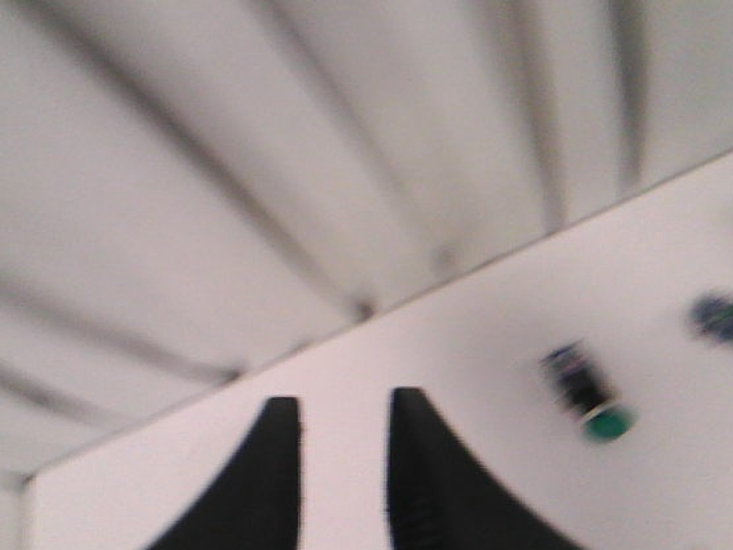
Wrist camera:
Q: Tell me the distance from the viewpoint to point 263,478. (Unit: millimeters)
A: About 81 mm from the camera.
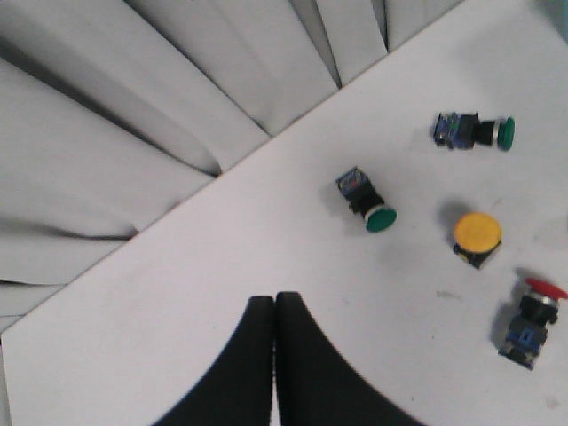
Q: Tell me the distance from the viewpoint to point 504,314. (Unit: millimeters)
A: About 432 mm from the camera.
